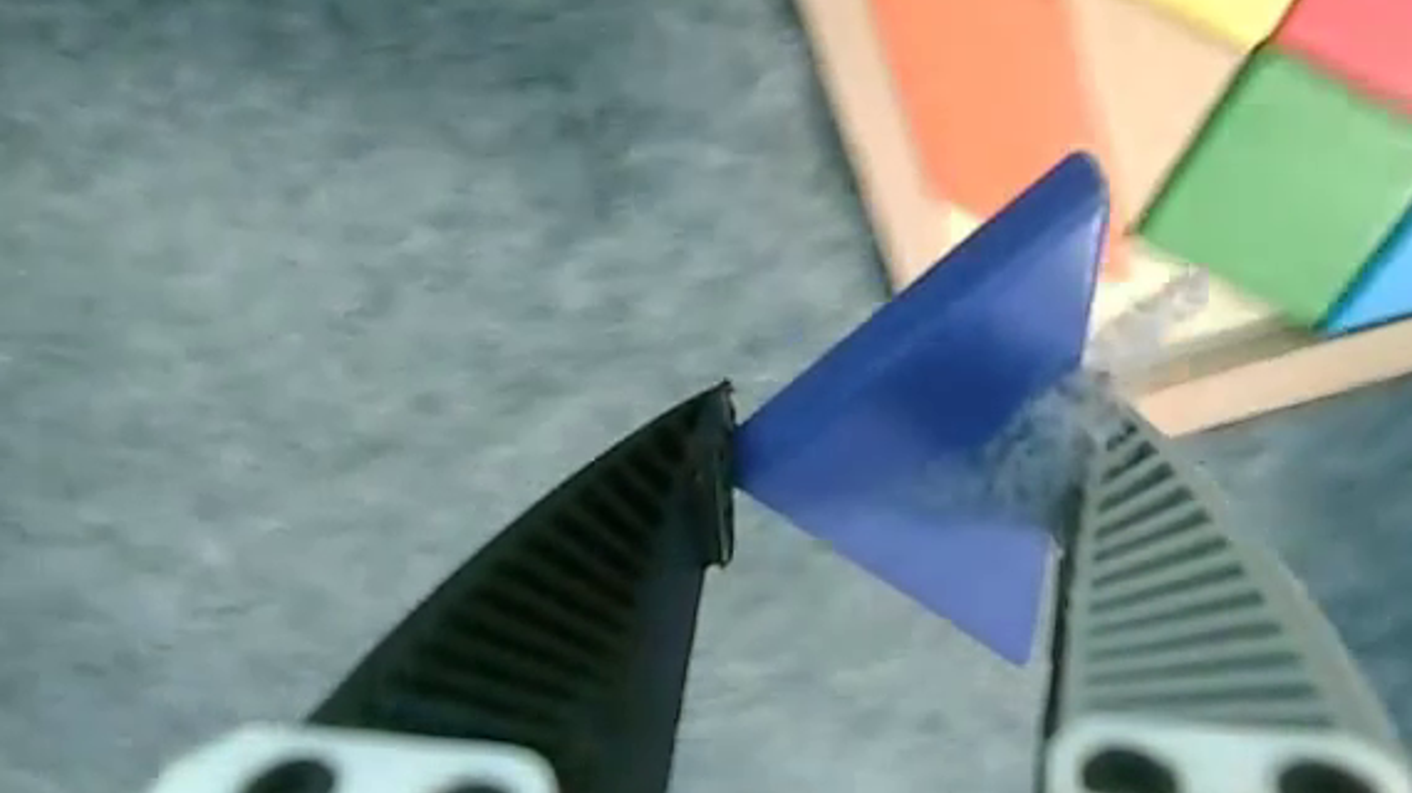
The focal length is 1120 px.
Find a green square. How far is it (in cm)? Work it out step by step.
Location: (1301, 174)
Edges: (1234, 283), (1357, 94)
Size in pixels = sqrt((1357 - 1234)^2 + (283 - 94)^2) = 225 px
Real size: about 3.3 cm
Distance from the camera = focal length * real size / size in pixels = 1120 * 3.3 / 225 = 16.4 cm
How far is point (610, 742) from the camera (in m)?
0.08
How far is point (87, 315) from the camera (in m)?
0.20
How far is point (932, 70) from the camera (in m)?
0.17
